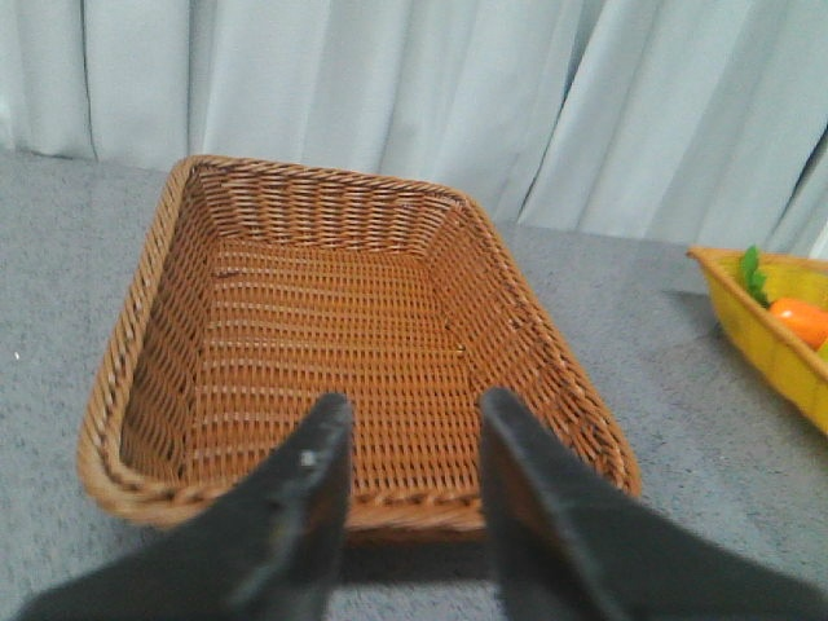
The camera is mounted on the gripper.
For alignment with the brown basket seen at (291, 283), the direction of travel is left.
